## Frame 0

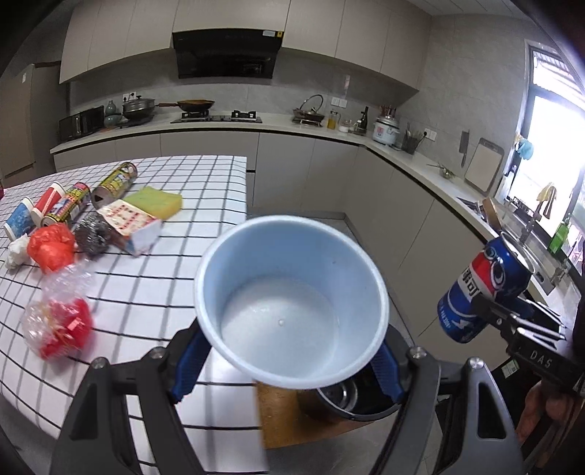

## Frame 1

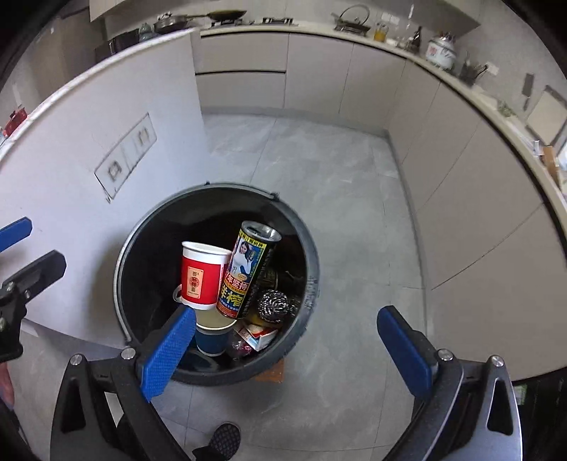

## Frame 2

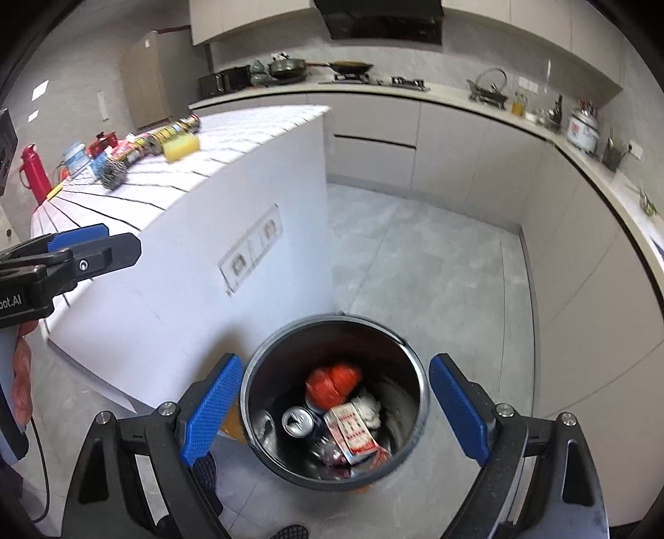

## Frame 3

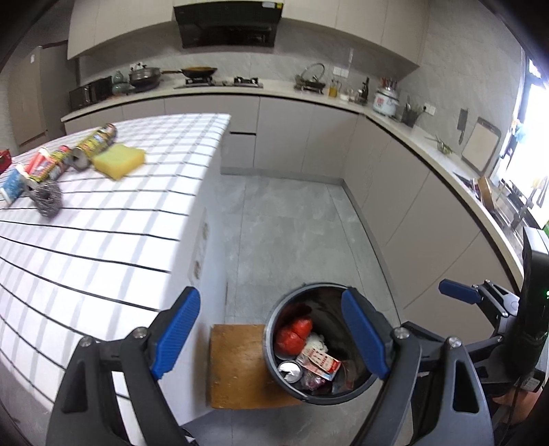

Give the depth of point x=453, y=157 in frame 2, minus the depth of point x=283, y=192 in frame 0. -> -50.6 cm.
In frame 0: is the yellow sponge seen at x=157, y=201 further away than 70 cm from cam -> No.
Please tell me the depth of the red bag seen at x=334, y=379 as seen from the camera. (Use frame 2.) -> 42.5 cm.
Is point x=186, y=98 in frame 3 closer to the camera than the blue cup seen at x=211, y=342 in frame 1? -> No.
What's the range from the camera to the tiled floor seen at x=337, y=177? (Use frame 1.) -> 123.9 cm.
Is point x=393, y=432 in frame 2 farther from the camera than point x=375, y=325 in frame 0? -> Yes.
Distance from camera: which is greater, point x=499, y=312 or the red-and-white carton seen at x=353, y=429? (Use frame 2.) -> Point x=499, y=312.
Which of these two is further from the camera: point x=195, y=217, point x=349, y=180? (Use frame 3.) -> Point x=349, y=180.
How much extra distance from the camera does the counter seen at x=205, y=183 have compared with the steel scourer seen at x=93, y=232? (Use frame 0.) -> 21.9 cm.
